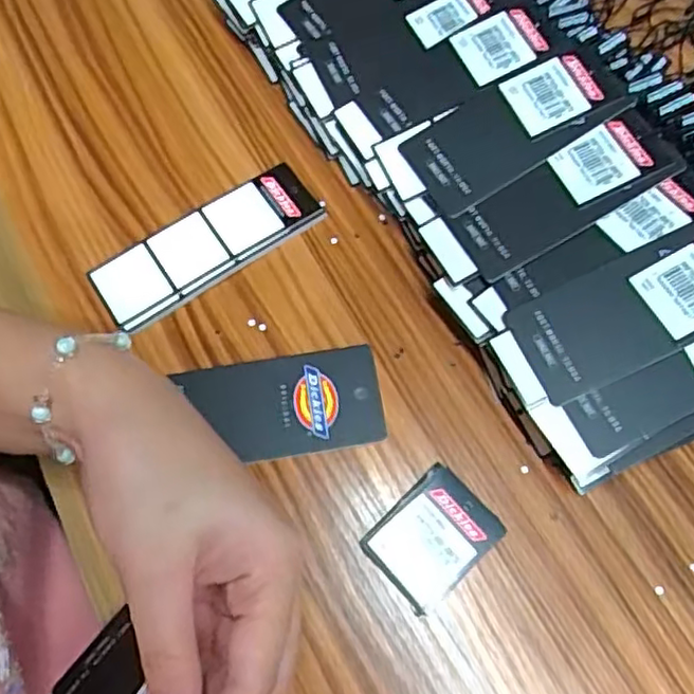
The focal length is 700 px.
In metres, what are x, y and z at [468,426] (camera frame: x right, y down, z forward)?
(0.056, 0.037, 0.325)

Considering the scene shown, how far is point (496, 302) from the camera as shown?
32.2 centimetres

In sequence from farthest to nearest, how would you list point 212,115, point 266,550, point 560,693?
point 212,115 → point 560,693 → point 266,550

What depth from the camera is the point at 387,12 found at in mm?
385

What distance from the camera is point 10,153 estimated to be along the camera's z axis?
394 millimetres

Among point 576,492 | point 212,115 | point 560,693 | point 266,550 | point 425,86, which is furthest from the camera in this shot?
point 212,115

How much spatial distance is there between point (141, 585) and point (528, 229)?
0.746ft

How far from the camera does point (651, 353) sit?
0.300 meters

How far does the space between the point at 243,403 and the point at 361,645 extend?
0.391 feet

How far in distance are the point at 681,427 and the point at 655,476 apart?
31 millimetres

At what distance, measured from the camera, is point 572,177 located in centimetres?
33.4

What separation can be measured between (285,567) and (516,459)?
0.457 feet

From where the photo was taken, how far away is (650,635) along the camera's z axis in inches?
11.37

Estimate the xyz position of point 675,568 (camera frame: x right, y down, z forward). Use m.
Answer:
(0.140, 0.095, 0.299)

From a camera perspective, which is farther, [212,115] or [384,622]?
[212,115]

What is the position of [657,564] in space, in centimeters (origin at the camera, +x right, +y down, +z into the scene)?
(13.3, 9.3, 29.9)

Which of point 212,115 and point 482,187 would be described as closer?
point 482,187

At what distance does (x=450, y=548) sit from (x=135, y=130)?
289mm

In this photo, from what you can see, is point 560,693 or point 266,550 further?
point 560,693

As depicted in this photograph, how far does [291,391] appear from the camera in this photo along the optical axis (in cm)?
33.2

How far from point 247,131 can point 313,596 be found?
0.828ft

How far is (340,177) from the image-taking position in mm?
382

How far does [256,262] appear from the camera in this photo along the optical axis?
0.362 m
